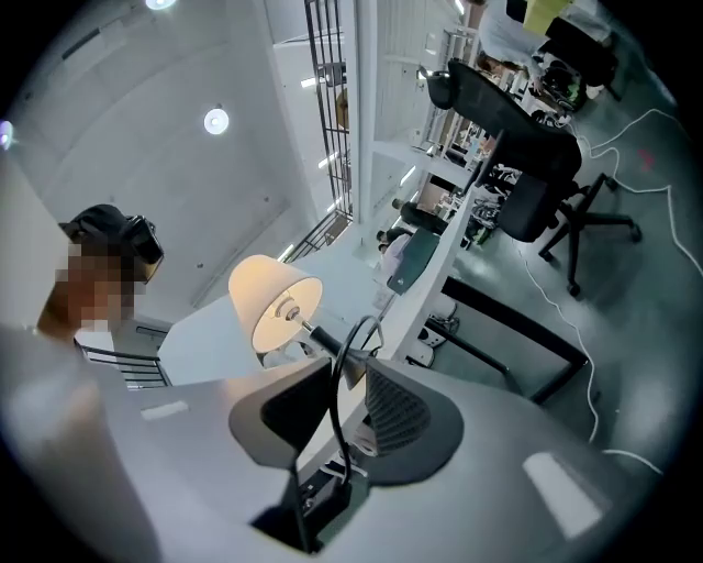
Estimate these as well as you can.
[request] how about the spot at x=470, y=359, is it farther than 2 m from the camera
[reply] no
[request] Verify: the spot at x=320, y=263 has smaller depth from the camera than the spot at x=236, y=197.
[reply] yes
[request] I need to know which is nearer the camera, the spot at x=332, y=132 or the spot at x=488, y=362.
[reply] spot at x=488, y=362
[request] Say which is nearer to the lens: the spot at x=411, y=296 or the spot at x=378, y=153.
[reply] spot at x=411, y=296
[request] What is the true 3D distance from the spot at x=470, y=359 to the spot at x=320, y=263 in m? Round it. Leave out the unit.
[reply] 2.3
